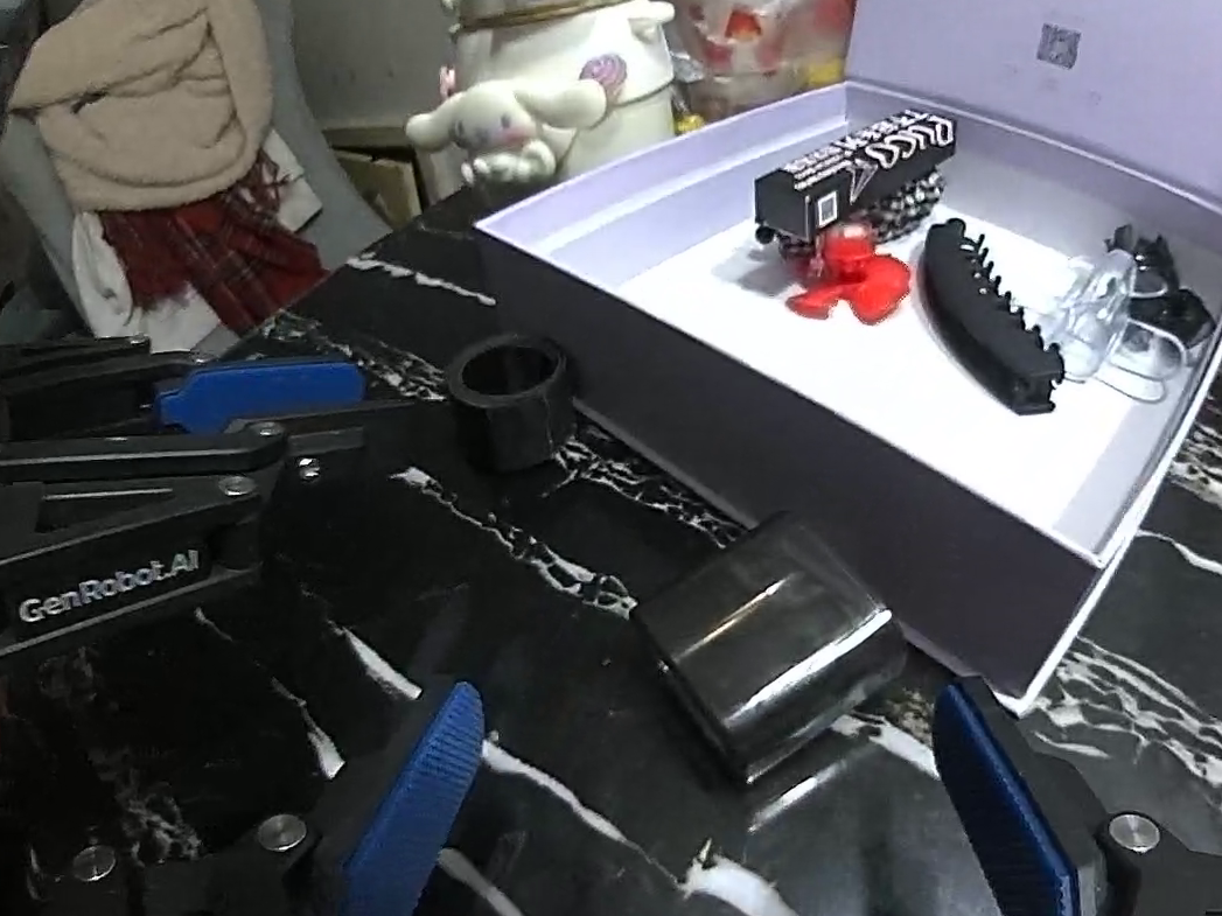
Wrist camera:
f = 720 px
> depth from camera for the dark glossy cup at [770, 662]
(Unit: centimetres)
approximately 14.0 cm
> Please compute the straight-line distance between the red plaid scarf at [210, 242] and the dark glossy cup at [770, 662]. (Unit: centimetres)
approximately 87.2 cm
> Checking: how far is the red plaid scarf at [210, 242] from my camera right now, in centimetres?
approximately 67.1 cm
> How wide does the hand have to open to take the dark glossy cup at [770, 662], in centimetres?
approximately 4.5 cm
